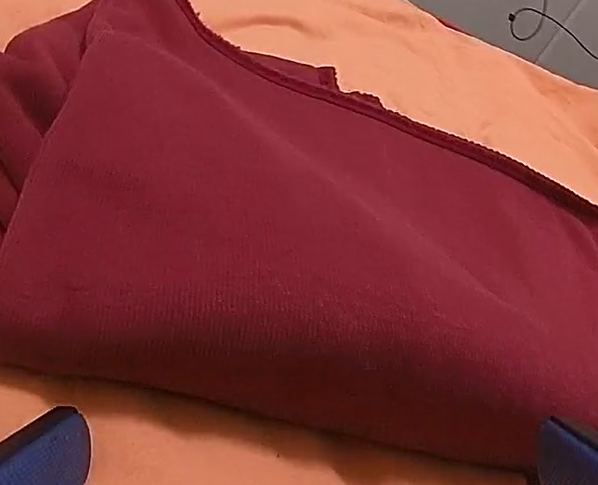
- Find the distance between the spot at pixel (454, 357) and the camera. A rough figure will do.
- Roughly 18 cm.
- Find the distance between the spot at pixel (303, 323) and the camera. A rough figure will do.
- Roughly 17 cm.
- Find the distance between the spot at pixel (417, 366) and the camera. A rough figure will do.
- Roughly 18 cm.
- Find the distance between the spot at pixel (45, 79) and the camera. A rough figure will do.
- Roughly 20 cm.
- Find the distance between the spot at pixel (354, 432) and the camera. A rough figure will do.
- Roughly 19 cm.
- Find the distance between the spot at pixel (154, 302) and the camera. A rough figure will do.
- Roughly 16 cm.
